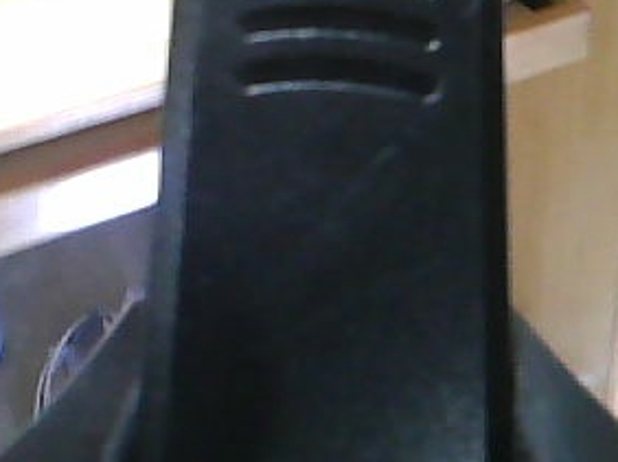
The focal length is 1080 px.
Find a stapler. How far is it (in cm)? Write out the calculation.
Pixel: (332, 169)
Edges: (152, 274), (505, 274)
Apparent size = 505 - 152 = 353 px
Physical size ≈ 3.2 cm
Distance from the camera = focal length × physical size / apparent size = 1080 × 3.2 / 353 = 9.8 cm
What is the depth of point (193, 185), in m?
0.102
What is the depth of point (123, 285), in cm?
166.1
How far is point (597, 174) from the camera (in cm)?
110.4
